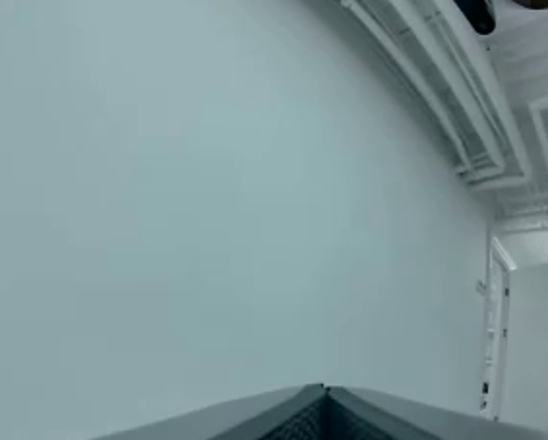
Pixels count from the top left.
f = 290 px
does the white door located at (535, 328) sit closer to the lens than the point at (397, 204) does no
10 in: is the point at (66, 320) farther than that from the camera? yes
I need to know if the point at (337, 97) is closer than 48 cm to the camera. no
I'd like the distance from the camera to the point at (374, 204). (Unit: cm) The camera is 117.0 cm from the point at (374, 204).
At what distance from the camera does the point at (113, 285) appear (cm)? Looks like 60.2 cm.
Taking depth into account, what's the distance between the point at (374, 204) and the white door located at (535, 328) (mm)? Somewhere around 2429 mm.
